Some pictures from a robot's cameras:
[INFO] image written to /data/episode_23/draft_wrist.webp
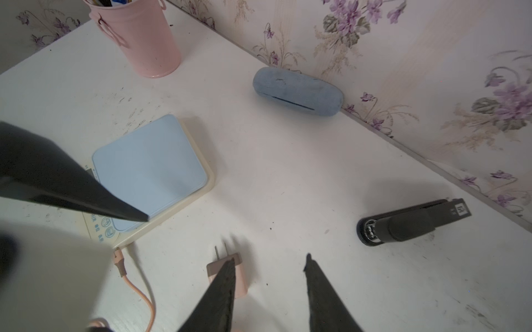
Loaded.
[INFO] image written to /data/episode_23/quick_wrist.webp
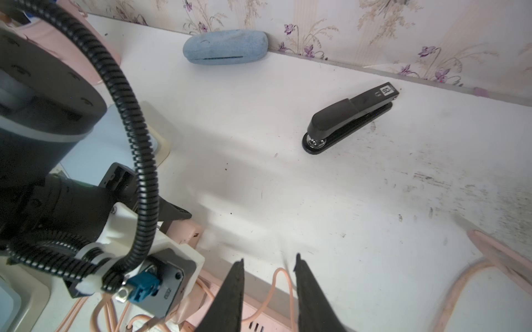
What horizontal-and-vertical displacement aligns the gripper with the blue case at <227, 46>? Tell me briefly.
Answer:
Approximately 7.5 cm left and 11.6 cm up.
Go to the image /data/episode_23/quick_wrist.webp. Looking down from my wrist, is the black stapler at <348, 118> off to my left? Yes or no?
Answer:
no
